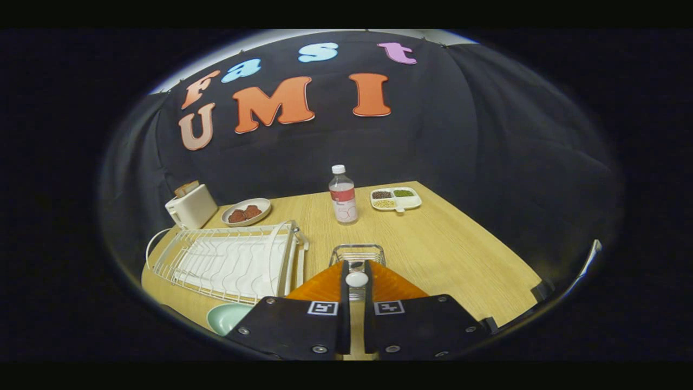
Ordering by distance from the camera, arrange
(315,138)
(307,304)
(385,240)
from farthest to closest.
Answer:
(315,138) → (385,240) → (307,304)

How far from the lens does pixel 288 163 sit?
0.519 meters

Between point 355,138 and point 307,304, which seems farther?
point 355,138

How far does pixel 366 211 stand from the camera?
0.445 metres

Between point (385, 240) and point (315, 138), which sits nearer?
point (385, 240)

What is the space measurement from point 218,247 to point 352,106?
0.620 metres

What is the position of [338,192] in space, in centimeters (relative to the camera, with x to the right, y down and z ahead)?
(-2.1, -5.8, 34.8)

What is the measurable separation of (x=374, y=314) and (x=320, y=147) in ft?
1.839

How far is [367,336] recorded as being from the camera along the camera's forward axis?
0.053m

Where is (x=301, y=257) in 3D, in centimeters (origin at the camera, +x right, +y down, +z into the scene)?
(-9.5, 8.1, 29.9)

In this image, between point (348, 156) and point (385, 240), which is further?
point (348, 156)

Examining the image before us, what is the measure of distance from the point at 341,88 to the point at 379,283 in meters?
0.591

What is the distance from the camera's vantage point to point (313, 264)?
0.294 m

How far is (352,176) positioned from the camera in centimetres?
57.6

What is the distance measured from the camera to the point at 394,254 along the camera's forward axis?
12.20 inches

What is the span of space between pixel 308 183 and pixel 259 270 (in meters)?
0.391

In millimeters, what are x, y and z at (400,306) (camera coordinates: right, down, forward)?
(28, 47, 68)

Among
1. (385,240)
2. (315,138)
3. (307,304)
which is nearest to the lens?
(307,304)

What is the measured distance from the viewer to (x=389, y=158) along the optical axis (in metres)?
0.560

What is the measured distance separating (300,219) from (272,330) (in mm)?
390

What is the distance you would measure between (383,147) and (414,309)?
58.2 centimetres

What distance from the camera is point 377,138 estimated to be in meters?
0.518

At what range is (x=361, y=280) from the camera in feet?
0.342
